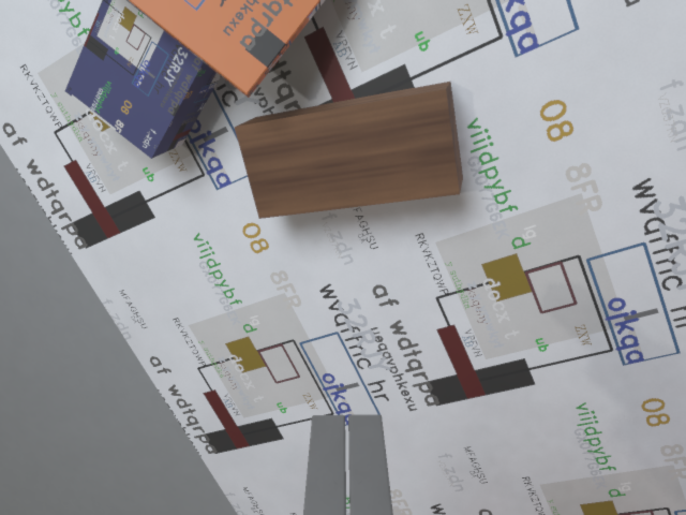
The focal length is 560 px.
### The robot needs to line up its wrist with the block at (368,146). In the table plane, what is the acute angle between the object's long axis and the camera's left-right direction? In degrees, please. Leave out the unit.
12

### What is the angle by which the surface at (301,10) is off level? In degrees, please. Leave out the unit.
27

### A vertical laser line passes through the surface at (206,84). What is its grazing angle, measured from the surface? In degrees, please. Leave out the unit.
0

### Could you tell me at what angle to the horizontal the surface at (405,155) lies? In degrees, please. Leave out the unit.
0

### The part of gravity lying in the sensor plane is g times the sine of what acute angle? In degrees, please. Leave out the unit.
28

